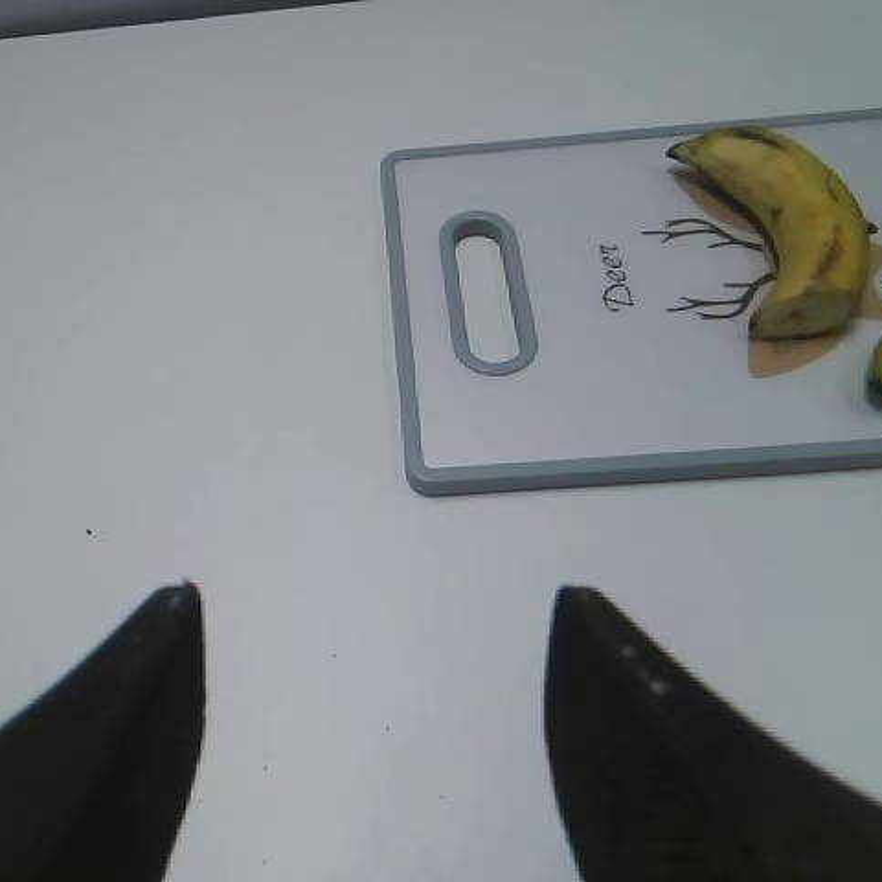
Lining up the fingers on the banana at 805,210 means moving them 0.20 m right and 0.01 m up.
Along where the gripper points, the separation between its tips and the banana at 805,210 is 0.32 m.
